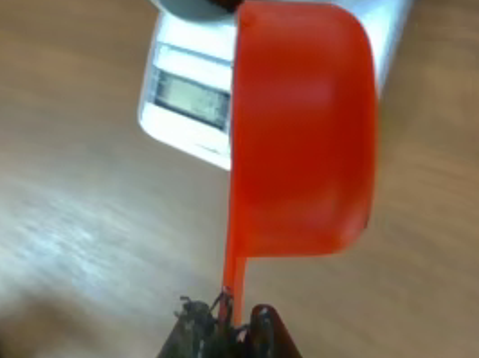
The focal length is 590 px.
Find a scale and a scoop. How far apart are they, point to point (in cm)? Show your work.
Scale: pixel (186, 90), depth: about 37.6 cm
Scoop: pixel (303, 130), depth: about 9.8 cm
Offset in the image plane: about 4.9 cm
Depth offset = 37.6 - 9.8 = 27.8 cm
Distance = sqrt(offset in the image plane^2 + depth offset^2) = sqrt(4.9^2 + 27.8^2) = 28.2 cm
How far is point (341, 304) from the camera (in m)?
0.32
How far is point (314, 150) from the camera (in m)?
0.10
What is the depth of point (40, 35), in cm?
49.6
